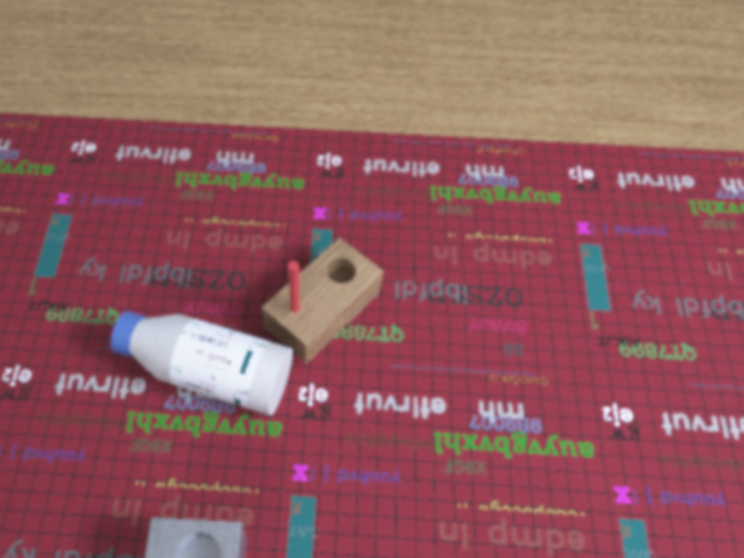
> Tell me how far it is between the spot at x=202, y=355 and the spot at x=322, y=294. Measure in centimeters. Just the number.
9.7
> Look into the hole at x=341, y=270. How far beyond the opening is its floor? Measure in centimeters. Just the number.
1.7
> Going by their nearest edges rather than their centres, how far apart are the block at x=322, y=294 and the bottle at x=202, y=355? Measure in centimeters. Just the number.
0.7
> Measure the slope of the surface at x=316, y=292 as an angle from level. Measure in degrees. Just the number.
0
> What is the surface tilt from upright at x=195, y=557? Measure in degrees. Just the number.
90
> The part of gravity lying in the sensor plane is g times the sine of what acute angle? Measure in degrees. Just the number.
31
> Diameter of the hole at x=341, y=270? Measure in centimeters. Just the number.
2.1
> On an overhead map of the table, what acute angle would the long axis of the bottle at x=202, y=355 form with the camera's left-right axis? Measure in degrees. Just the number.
16
